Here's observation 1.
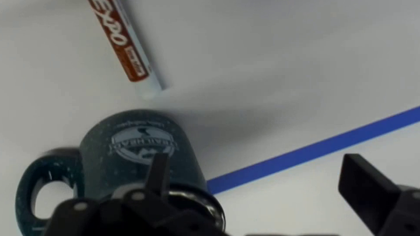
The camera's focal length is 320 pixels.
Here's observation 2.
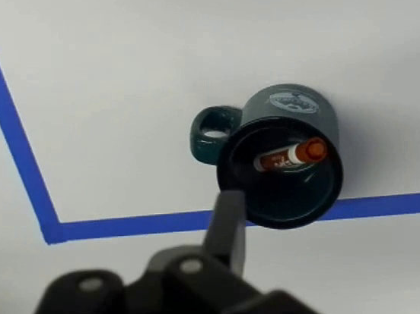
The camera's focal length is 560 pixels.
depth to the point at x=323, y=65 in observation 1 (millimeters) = 286
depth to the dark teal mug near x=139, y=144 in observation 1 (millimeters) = 214
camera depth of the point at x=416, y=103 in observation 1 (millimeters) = 351
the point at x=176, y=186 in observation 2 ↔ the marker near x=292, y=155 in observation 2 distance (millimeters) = 179
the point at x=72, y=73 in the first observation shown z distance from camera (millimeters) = 223
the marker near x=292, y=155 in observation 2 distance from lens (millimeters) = 443
